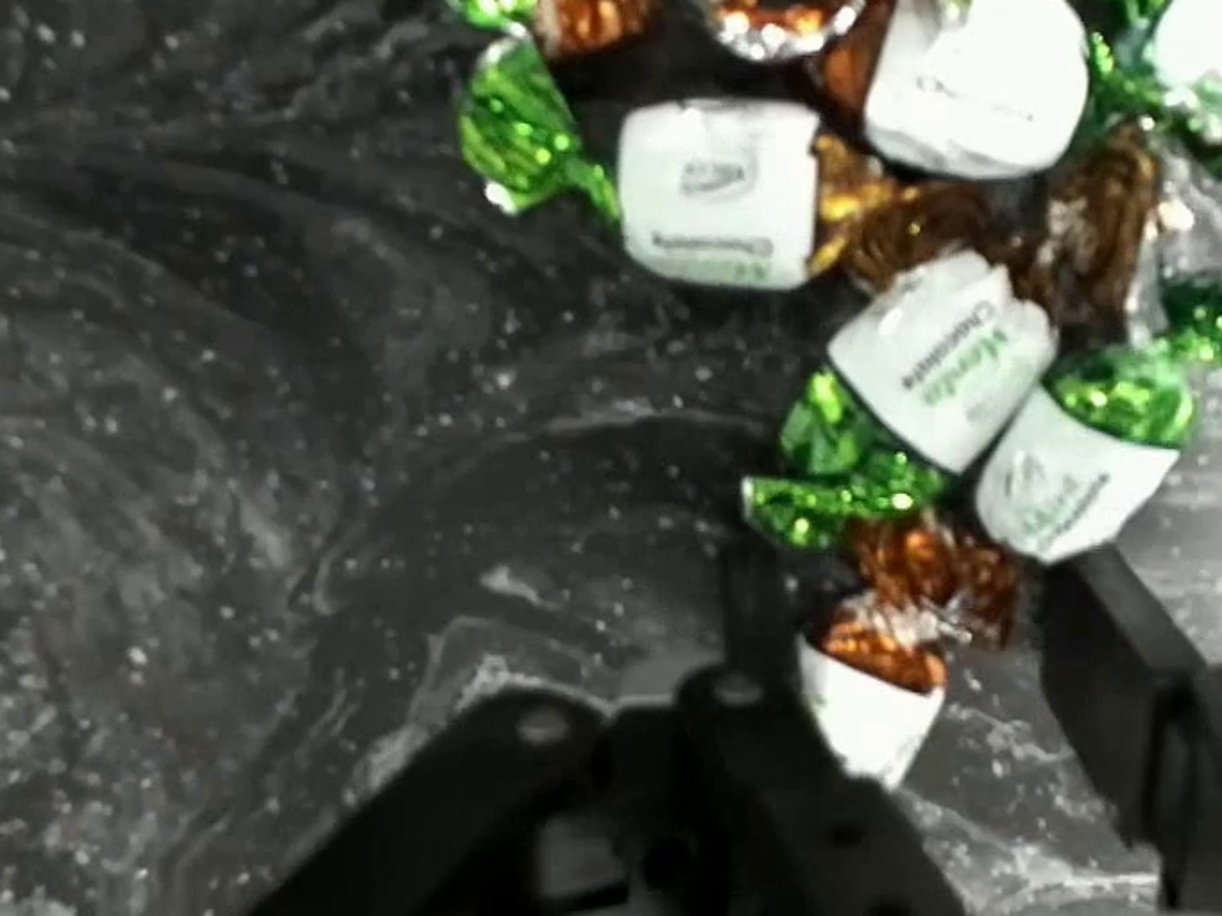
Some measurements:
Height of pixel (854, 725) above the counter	17 millimetres
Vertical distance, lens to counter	154 millimetres
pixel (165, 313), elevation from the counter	0 millimetres
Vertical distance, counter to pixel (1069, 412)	17 millimetres
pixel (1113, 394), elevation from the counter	17 millimetres
